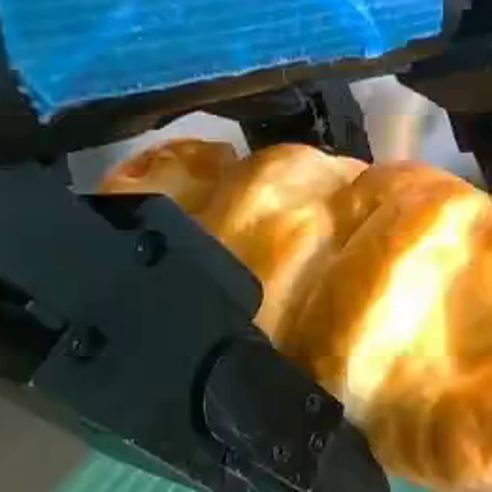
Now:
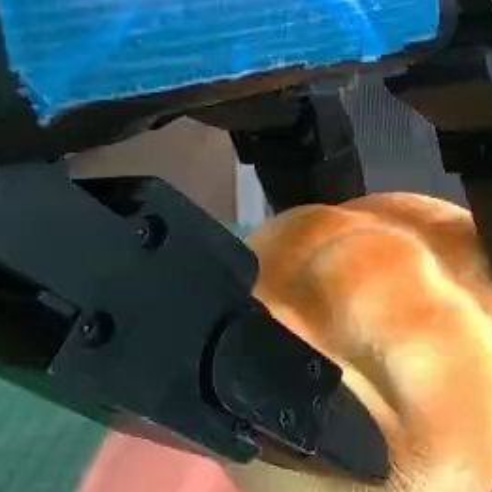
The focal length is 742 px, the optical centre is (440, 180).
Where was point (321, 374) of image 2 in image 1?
on the gripper
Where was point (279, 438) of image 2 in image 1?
on the gripper
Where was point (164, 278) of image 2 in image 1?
on the gripper
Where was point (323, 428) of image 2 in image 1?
on the gripper
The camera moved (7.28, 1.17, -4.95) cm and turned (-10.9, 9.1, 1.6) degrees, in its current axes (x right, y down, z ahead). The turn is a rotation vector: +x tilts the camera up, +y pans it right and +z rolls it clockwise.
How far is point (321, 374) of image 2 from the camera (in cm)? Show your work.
Same point in image 1: it moves with the camera, so can't triangulate
Depth by eye ~ 10.3 cm
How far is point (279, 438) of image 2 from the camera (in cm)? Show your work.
Same point in image 1: it moves with the camera, so can't triangulate
Depth by eye ~ 9.6 cm
